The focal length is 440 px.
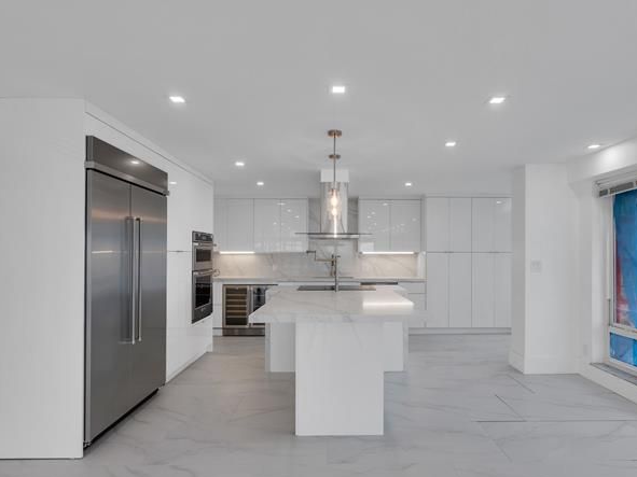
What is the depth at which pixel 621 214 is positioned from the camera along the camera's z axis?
14.1 feet

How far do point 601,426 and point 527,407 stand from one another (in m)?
0.58

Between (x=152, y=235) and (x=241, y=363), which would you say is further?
(x=241, y=363)

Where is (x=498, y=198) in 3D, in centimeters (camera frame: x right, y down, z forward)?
(297, -65, 706)

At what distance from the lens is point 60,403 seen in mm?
2863

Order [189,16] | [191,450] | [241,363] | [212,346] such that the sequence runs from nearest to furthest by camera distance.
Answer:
[189,16]
[191,450]
[241,363]
[212,346]

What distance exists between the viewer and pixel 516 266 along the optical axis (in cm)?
493

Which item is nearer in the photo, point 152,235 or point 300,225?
point 152,235

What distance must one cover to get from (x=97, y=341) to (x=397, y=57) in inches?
103

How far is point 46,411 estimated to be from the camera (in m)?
2.86

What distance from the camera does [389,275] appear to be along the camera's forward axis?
7.64 metres

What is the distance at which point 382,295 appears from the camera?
13.6 ft

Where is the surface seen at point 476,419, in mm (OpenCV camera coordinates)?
(1263, 1442, 3369)

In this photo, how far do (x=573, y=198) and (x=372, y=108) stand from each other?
3.05 metres

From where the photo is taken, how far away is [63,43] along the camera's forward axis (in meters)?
2.17

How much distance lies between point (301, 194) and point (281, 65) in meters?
4.89

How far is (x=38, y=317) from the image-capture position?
288 centimetres

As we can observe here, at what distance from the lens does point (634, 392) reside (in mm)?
3702

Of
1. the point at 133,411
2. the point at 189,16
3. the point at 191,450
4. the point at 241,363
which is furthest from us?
the point at 241,363

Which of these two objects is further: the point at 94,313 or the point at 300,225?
the point at 300,225

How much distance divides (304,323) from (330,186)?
6.13 feet

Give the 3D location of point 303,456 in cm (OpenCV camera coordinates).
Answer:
(-10, 142, 281)

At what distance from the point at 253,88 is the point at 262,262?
5.24 meters
